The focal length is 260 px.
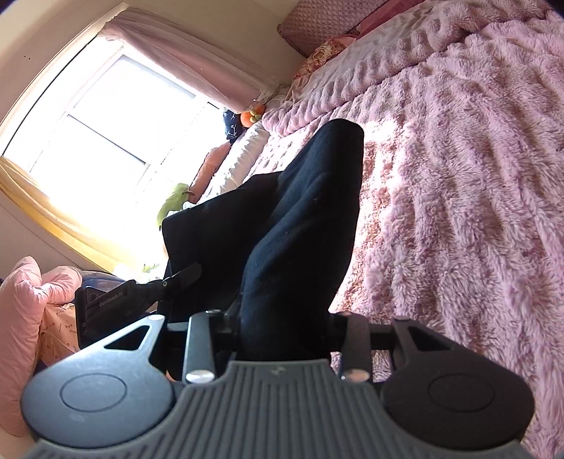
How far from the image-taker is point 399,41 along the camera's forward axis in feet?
1.872

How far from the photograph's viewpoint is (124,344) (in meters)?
0.068

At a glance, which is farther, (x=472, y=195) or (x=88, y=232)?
(x=88, y=232)

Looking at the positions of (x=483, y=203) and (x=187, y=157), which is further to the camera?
(x=187, y=157)

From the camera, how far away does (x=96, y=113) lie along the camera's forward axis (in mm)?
1813

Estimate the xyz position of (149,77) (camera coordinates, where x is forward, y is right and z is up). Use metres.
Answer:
(2.024, -1.290, 1.573)

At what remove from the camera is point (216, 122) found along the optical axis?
2.295 meters

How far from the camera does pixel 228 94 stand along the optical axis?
1.658m

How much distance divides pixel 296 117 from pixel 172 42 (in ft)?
4.030

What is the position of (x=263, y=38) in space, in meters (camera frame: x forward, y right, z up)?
(1.746, -0.131, 1.649)

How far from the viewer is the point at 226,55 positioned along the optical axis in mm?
1551

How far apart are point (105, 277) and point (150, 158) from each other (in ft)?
4.301

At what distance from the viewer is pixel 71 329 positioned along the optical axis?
2.223 ft

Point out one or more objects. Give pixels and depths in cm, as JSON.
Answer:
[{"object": "pink fluffy blanket", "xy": [458, 177], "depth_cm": 29.2}]

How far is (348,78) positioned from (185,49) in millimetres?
1363

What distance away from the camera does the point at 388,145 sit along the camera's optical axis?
0.483m

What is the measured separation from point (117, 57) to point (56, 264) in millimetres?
2173

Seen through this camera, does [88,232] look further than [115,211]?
No
